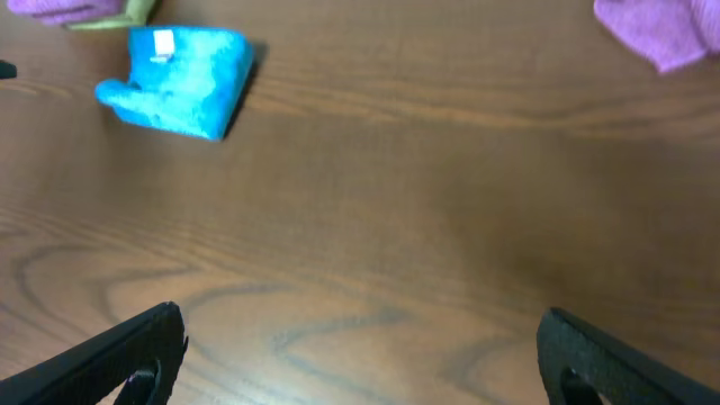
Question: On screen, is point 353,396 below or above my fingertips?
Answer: below

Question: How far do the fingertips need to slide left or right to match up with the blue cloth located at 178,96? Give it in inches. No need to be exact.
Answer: left 7

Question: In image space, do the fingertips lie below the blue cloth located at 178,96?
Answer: yes

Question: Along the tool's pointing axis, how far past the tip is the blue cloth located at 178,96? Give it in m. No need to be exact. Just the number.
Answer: 0.32

